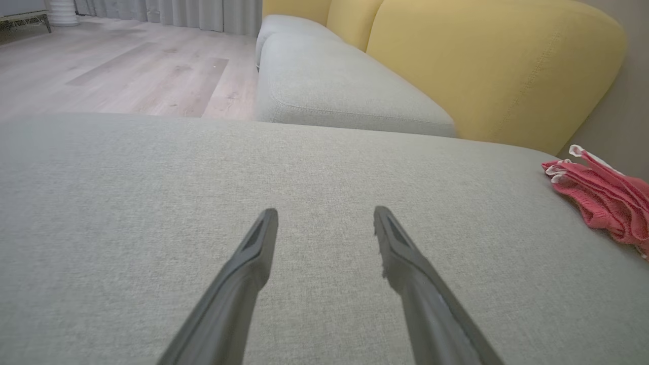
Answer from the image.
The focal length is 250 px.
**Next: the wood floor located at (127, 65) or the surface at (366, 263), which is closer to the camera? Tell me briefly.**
The surface at (366, 263), by the look of it.

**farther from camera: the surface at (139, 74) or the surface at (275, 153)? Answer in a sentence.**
The farther one is the surface at (139, 74).

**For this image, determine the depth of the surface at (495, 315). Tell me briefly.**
About 18.8 cm.

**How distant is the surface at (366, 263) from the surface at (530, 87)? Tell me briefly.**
Somewhere around 69.3 cm.

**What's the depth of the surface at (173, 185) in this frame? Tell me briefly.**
23.3 cm from the camera.

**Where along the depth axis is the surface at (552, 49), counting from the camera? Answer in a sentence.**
I'd say 54.3 cm.

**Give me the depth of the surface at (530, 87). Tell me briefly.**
Roughly 59.3 cm from the viewpoint.

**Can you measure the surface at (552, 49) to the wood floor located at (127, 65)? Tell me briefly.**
Roughly 213.3 cm.

